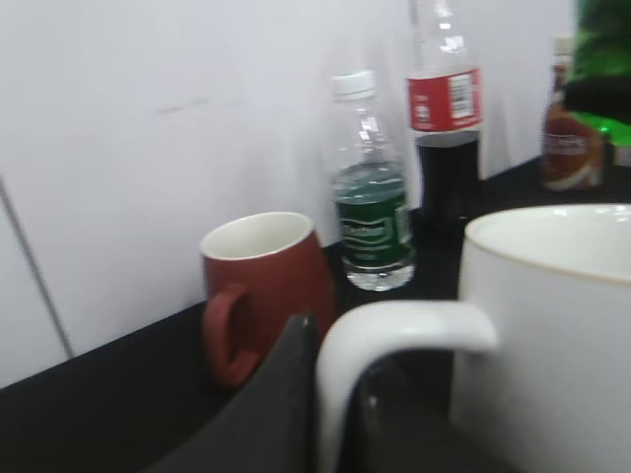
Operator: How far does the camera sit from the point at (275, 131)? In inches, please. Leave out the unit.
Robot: 17.6
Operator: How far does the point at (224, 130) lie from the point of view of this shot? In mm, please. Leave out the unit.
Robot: 418
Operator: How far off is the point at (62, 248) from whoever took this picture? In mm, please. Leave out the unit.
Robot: 380
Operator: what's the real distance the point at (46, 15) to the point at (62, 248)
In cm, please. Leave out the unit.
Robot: 16.9
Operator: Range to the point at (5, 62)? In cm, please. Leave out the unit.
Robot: 32.8
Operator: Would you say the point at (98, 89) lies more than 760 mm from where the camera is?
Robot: no
